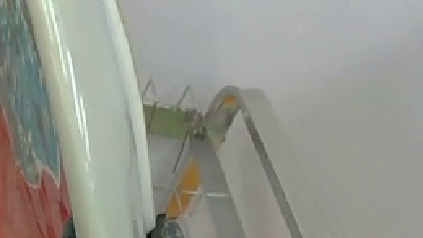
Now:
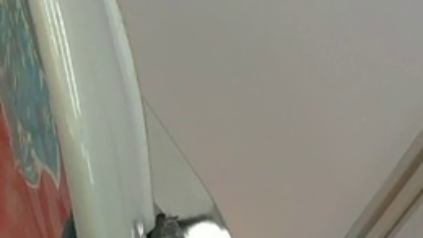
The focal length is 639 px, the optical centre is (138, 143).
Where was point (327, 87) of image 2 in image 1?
out of view
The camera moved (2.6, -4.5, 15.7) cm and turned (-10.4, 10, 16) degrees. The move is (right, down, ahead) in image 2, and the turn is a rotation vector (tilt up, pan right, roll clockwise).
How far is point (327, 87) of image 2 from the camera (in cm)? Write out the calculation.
In image 1: out of view, so can't triangulate
Depth by eye ≈ 47.6 cm
